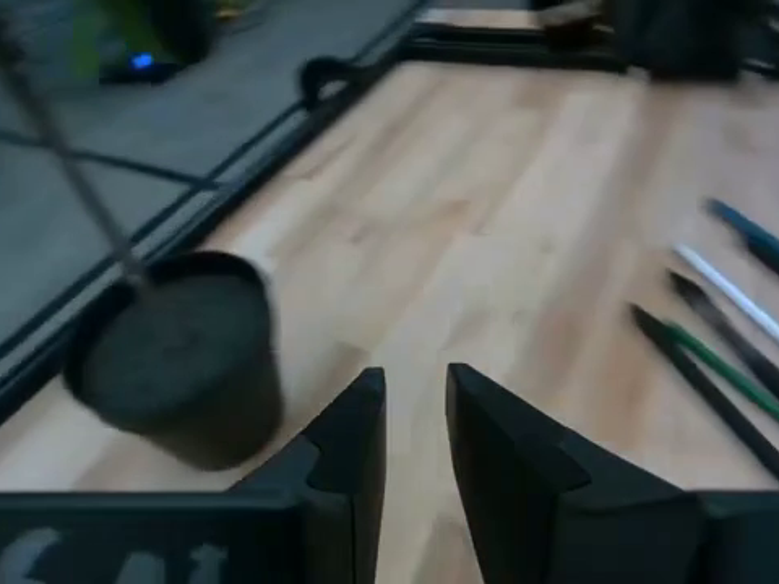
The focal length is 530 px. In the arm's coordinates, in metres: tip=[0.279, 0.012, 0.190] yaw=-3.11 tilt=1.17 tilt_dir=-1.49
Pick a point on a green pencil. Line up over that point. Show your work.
Green pencil: at (760, 398)
Where the gripper would land: below the image
Offset right in the image ≈ 0.201 m
Offset up in the image ≈ 0.116 m
Image right, in the arm's axes = (cos(yaw), sin(yaw)) = (cos(-3.11), sin(-3.11)) = (-1.000, -0.032)
Image up, in the arm's axes = (-sin(yaw), cos(yaw)) = (0.032, -1.000)
Move = offset right × image right + offset up × image up = 0.201 × (-1.000, -0.032) + 0.116 × (0.032, -1.000) = (-0.197, -0.122) m
Target = tip + move = (0.279, 0.012) + (-0.197, -0.122) = (0.082, -0.110) m
Length of the move = √((-0.197)² + (-0.122)²) = 0.232 m
Lined up before moving (within 0.02 m)? 0.232 ≥ 0.02, so no
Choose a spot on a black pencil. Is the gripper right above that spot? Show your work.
Black pencil: at (768, 455)
Where the gripper would land: below the image
Offset right in the image ≈ 0.187 m
Offset up in the image ≈ 0.080 m
Image right, in the arm's axes = (cos(yaw), sin(yaw)) = (cos(-3.11), sin(-3.11)) = (-1.000, -0.032)
Image up, in the arm's axes = (-sin(yaw), cos(yaw)) = (0.032, -1.000)
Move = offset right × image right + offset up × image up = 0.187 × (-1.000, -0.032) + 0.080 × (0.032, -1.000) = (-0.184, -0.086) m
Target = tip + move = (0.279, 0.012) + (-0.184, -0.086) = (0.095, -0.074) m
Length of the move = √((-0.184)² + (-0.086)²) = 0.203 m
Lined up (within 0.02 m)? 0.203 ≥ 0.02, so no
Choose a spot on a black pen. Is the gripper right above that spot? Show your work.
Black pen: at (760, 365)
Where the gripper would land: below the image
Offset right in the image ≈ 0.210 m
Offset up in the image ≈ 0.136 m
Image right, in the arm's axes = (cos(yaw), sin(yaw)) = (cos(-3.11), sin(-3.11)) = (-1.000, -0.032)
Image up, in the arm's axes = (-sin(yaw), cos(yaw)) = (0.032, -1.000)
Move = offset right × image right + offset up × image up = 0.210 × (-1.000, -0.032) + 0.136 × (0.032, -1.000) = (-0.206, -0.143) m
Target = tip + move = (0.279, 0.012) + (-0.206, -0.143) = (0.073, -0.131) m
Length of the move = √((-0.206)² + (-0.143)²) = 0.251 m
Lined up (within 0.02 m)? 0.251 ≥ 0.02, so no
